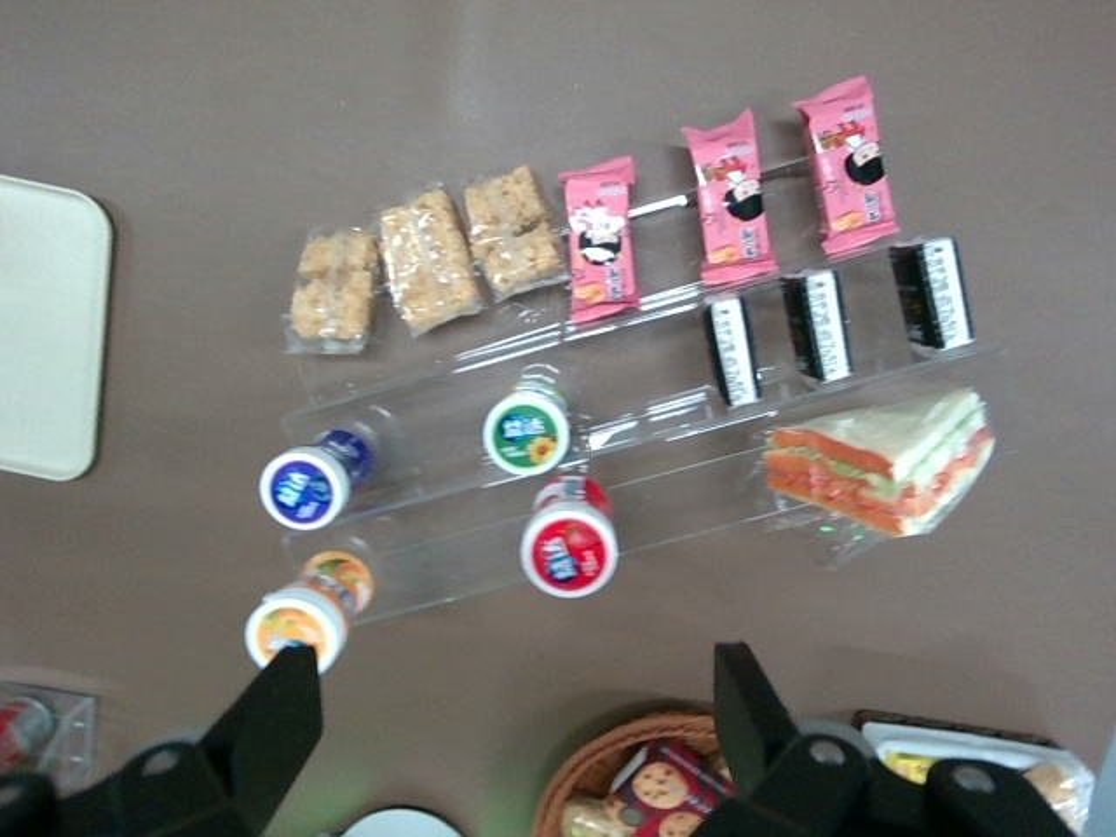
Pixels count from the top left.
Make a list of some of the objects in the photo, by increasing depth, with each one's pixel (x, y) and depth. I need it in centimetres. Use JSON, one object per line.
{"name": "wrapped sandwich", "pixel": [900, 468], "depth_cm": 35.3}
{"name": "white round object", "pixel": [558, 567], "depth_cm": 39.5}
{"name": "white round object", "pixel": [325, 621], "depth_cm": 40.6}
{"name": "white round object", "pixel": [550, 408], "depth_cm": 44.2}
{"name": "small black box", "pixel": [928, 276], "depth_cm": 44.6}
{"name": "small black box", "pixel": [813, 300], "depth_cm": 44.7}
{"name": "small black box", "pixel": [728, 325], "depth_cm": 45.1}
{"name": "white round object", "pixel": [302, 489], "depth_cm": 45.4}
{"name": "pink snack packet", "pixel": [843, 138], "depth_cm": 50.1}
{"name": "pink snack packet", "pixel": [597, 197], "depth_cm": 51.5}
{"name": "pink snack packet", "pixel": [738, 248], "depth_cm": 51.9}
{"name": "white tray", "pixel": [54, 241], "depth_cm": 59.4}
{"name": "red cookie box", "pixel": [665, 790], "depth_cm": 60.2}
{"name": "clear plastic container", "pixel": [691, 469], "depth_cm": 61.5}
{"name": "clear acrylic display stand", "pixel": [436, 522], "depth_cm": 62.8}
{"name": "wicker basket", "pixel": [592, 771], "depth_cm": 65.1}
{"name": "clear acrylic display stand", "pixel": [67, 757], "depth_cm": 68.0}

